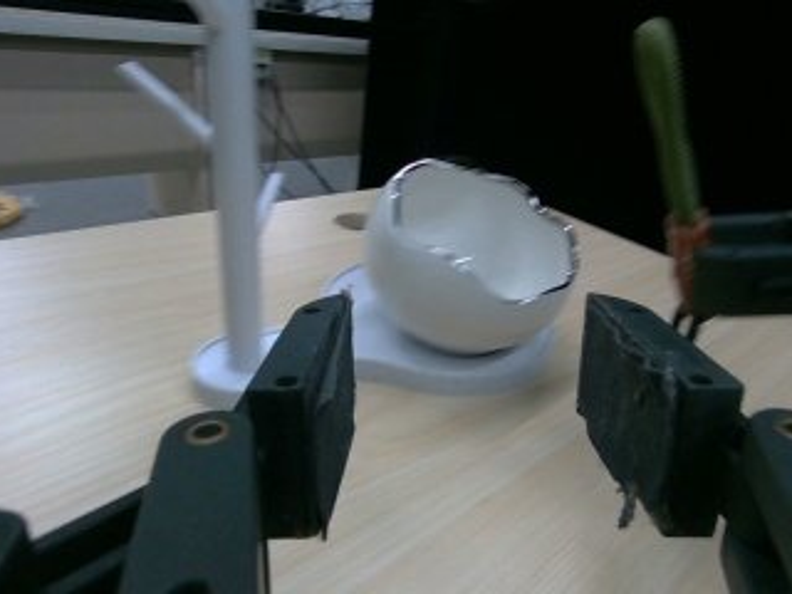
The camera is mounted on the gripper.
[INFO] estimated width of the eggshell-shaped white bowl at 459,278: 12.2 cm
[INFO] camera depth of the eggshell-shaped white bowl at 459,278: 28.4 cm
